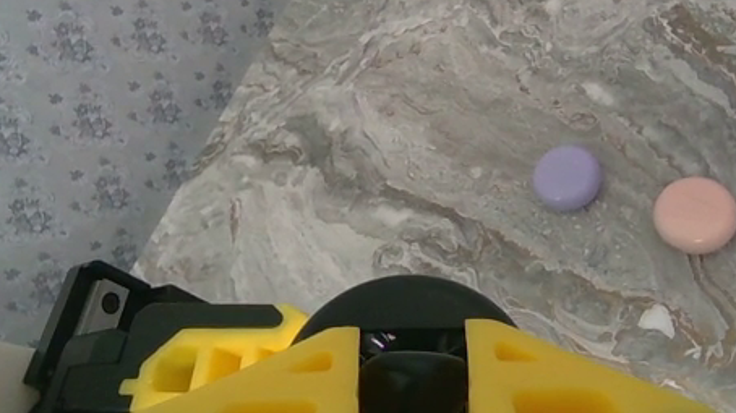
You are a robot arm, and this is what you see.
Would you say the lilac round case at column 566, row 175 is wider than 2cm? Write 1 for yes and 0 for no. 1
To get the lilac round case at column 566, row 175 to the horizontal middle of the wrist-camera image, which way does it need to be moved sideways? left
Which horizontal direction does the pink round case at column 696, row 216 take toward the lilac round case at column 566, row 175 in this image, right or left? left
